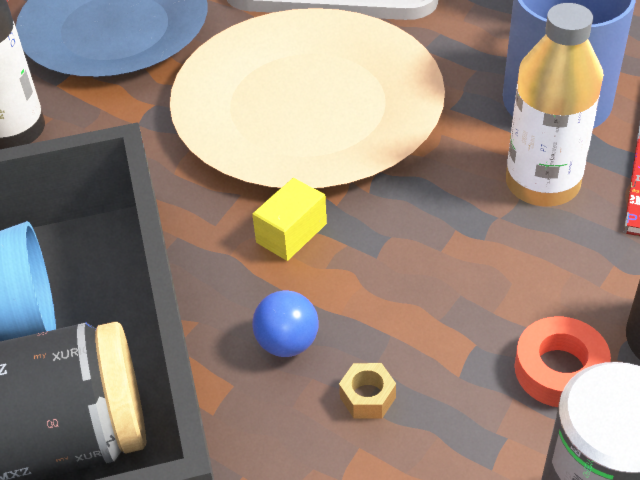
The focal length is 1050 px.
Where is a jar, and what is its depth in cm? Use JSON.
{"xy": [67, 401], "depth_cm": 60.3}
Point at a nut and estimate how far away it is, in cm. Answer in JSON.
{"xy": [367, 377], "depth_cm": 69.3}
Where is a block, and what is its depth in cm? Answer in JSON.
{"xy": [290, 218], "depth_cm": 75.7}
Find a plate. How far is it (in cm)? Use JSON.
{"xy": [307, 98], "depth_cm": 89.0}
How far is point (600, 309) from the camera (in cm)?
73.3
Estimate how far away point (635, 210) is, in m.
0.781
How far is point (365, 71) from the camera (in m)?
0.910
